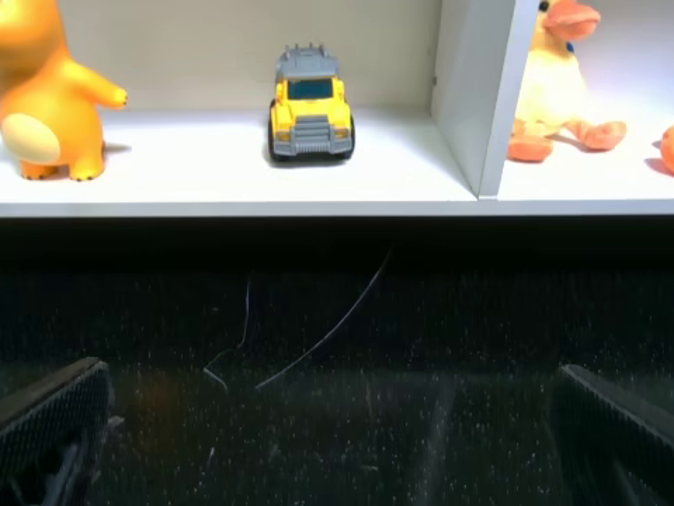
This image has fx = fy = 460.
dist pixel (457, 184) to the shelf at (186, 177)? (Unit: metres) Use a full sentence. -> The Euclidean distance from pixel (457, 184) to the shelf at (186, 177) measures 0.189 meters.
please estimate depth for the shelf at (186, 177)
(Unit: metres) Tell me briefly. -> The scene depth at the shelf at (186, 177) is 0.319 meters.
Please verify whether the lens is less than 0.73 meters from pixel (275, 354). Return a boolean. -> True
Pixel (539, 427) and pixel (326, 474): distance? (Unit: metres) Use a full sentence. -> Taking depth into account, pixel (539, 427) and pixel (326, 474) are 0.127 meters apart.
Guess how far pixel (339, 214) is from the lens. (Unit: metres) Tell me briefly. -> Pixel (339, 214) appears at a camera distance of 0.295 meters.
